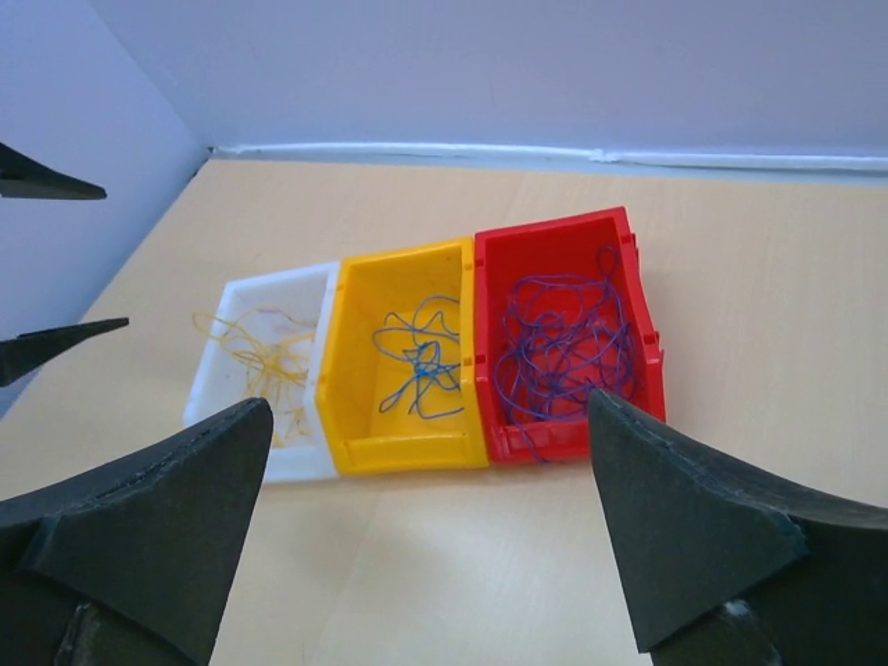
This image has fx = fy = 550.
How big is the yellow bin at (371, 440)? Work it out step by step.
Actual size ≈ 18.0 cm
Opposite edges: (390, 252), (405, 470)
Size in pixels = √((405 − 390)² + (470 − 252)²) = 219 px
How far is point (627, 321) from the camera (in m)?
0.399
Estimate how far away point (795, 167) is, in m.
0.492
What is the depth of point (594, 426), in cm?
14.5
